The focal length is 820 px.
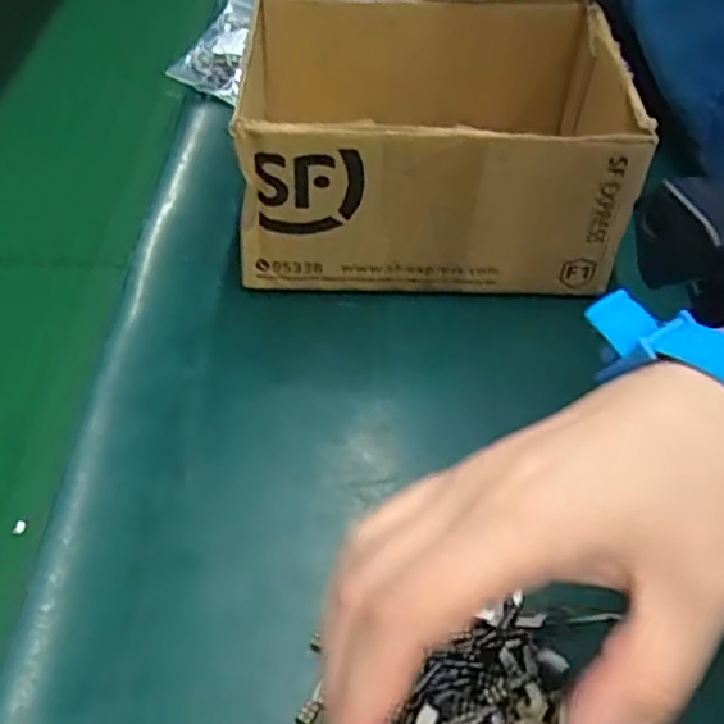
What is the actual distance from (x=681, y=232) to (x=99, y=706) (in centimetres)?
25.6

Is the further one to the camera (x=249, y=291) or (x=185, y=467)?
(x=249, y=291)

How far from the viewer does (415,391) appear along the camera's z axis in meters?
0.40

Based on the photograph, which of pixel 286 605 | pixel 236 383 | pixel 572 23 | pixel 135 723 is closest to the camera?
pixel 135 723

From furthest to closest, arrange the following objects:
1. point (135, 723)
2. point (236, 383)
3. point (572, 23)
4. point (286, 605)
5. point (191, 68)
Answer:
point (191, 68) → point (572, 23) → point (236, 383) → point (286, 605) → point (135, 723)

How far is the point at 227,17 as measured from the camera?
2.121ft

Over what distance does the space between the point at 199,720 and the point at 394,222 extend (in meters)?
0.23

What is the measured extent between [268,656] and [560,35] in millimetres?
387

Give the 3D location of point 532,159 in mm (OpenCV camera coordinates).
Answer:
(79, -94, 375)

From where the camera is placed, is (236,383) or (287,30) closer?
(236,383)

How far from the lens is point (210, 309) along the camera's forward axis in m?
0.43

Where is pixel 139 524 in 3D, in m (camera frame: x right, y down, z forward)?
(-0.091, 0.066, 0.341)

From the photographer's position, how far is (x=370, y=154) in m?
0.37

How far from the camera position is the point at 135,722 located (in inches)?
11.51

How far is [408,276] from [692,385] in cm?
20.9

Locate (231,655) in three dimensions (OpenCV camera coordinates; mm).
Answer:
(-48, 108, 312)

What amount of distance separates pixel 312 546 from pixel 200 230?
21.5 cm

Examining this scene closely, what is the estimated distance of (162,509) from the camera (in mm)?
347

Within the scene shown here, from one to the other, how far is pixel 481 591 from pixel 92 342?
27.8 centimetres

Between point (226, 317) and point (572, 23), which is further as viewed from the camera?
point (572, 23)

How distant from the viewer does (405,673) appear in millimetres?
208

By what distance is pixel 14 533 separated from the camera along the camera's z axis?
0.35 m

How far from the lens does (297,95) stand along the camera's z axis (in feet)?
1.74
